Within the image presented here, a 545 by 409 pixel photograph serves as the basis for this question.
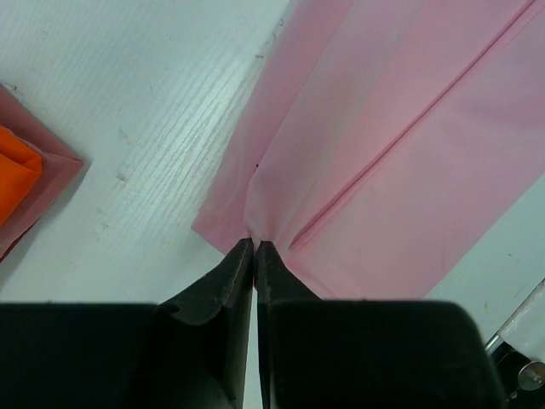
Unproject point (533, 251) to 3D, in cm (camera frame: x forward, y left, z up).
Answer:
(26.9, -21.7, -3.4)

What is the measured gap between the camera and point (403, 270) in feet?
0.867

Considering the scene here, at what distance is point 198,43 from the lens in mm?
215

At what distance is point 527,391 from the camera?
1.010 ft

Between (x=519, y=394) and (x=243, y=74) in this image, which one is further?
(x=519, y=394)

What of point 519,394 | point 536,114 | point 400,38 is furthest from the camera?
point 519,394

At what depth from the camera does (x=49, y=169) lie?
199 millimetres

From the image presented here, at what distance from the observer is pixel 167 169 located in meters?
0.233

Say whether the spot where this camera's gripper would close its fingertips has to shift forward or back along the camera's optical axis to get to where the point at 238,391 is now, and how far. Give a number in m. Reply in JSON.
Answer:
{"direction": "back", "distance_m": 0.055}

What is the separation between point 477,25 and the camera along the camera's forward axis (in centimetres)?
22.4

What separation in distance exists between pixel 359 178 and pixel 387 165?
22mm

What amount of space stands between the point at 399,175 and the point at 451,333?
0.758 ft

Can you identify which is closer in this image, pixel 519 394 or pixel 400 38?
pixel 400 38

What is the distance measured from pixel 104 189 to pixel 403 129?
21.7 centimetres

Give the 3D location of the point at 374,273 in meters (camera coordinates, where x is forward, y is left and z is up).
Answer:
(0.263, -0.083, -0.050)

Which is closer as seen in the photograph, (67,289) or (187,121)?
(187,121)

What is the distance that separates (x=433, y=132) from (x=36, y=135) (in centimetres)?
26.8

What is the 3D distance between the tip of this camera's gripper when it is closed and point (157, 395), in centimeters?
11.1

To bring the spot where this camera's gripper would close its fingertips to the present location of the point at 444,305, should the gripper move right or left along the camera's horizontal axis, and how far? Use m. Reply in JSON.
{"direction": "right", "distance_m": 0.024}

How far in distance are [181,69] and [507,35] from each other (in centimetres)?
22.3

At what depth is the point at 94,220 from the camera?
0.780 ft

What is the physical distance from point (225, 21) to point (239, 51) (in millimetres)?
20

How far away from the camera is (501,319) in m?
0.283

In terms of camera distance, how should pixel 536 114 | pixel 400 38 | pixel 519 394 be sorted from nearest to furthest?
1. pixel 400 38
2. pixel 536 114
3. pixel 519 394

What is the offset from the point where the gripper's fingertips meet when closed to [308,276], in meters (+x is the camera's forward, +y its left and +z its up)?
(0.110, -0.036, -0.035)

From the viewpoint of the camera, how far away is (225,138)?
0.756ft

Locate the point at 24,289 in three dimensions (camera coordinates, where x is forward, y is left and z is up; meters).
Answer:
(0.246, 0.183, -0.059)
